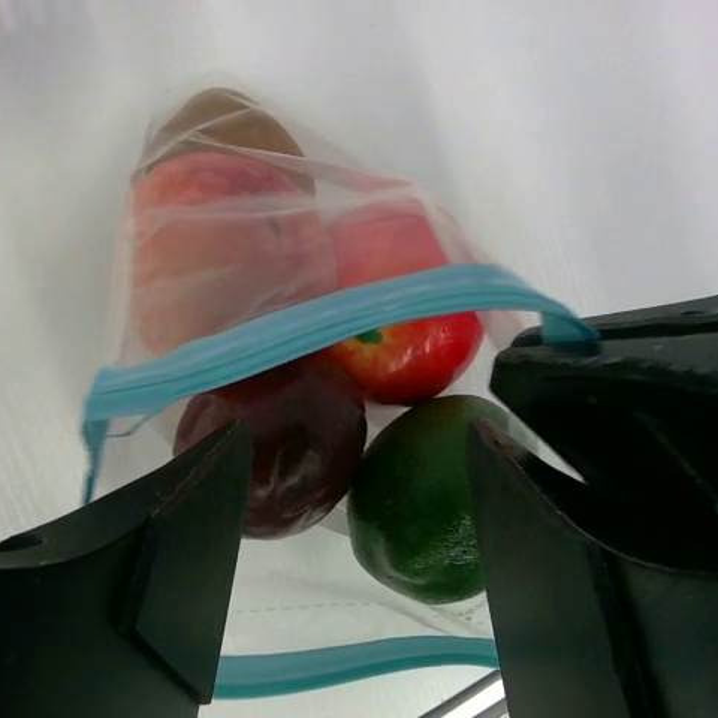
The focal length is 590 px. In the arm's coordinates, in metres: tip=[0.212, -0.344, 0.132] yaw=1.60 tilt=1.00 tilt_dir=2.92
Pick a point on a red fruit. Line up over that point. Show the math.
Red fruit: pixel (304, 412)
Where the gripper would land: (329, 431)
Gap right in the image ≈ -0.008 m
Gap up in the image ≈ 0.006 m
Image right, in the arm's axes = (cos(yaw), sin(yaw)) = (cos(1.60), sin(1.60)) = (-0.029, 1.000)
Image up, in the arm's axes = (-sin(yaw), cos(yaw)) = (-1.000, -0.029)
Move = gap right × image right + gap up × image up = -0.008 × (-0.029, 1.000) + 0.006 × (-1.000, -0.029) = (-0.006, -0.008) m
Goal = tip + move = (0.212, -0.344) + (-0.006, -0.008) = (0.206, -0.352) m
Length of the move = √((-0.006)² + (-0.008)²) = 0.010 m
Already lined up (within 0.02 m)? 0.010 < 0.02, so yes
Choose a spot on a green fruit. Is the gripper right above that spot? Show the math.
Green fruit: pixel (410, 500)
Where the gripper would land: (329, 431)
Gap right in the image ≈ 0.023 m
Gap up in the image ≈ -0.021 m
Image right, in the arm's axes = (cos(yaw), sin(yaw)) = (cos(1.60), sin(1.60)) = (-0.029, 1.000)
Image up, in the arm's axes = (-sin(yaw), cos(yaw)) = (-1.000, -0.029)
Move = gap right × image right + gap up × image up = 0.023 × (-0.029, 1.000) + (-0.021) × (-1.000, -0.029) = (0.020, 0.024) m
Goal = tip + move = (0.212, -0.344) + (0.020, 0.024) = (0.232, -0.320) m
Length of the move = √(0.020² + 0.024²) = 0.031 m
Lined up (within 0.02 m)? 0.031 ≥ 0.02, so no
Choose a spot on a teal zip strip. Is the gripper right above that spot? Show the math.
Teal zip strip: pixel (274, 673)
Where the gripper would land: (329, 431)
Gap right in the image ≈ 0.004 m
Gap up in the image ≈ -0.109 m
Image right, in the arm's axes = (cos(yaw), sin(yaw)) = (cos(1.60), sin(1.60)) = (-0.029, 1.000)
Image up, in the arm's axes = (-sin(yaw), cos(yaw)) = (-1.000, -0.029)
Move = gap right × image right + gap up × image up = 0.004 × (-0.029, 1.000) + (-0.109) × (-1.000, -0.029) = (0.109, 0.007) m
Goal = tip + move = (0.212, -0.344) + (0.109, 0.007) = (0.321, -0.337) m
Length of the move = √(0.109² + 0.007²) = 0.109 m
Lined up (within 0.02 m)? 0.109 ≥ 0.02, so no
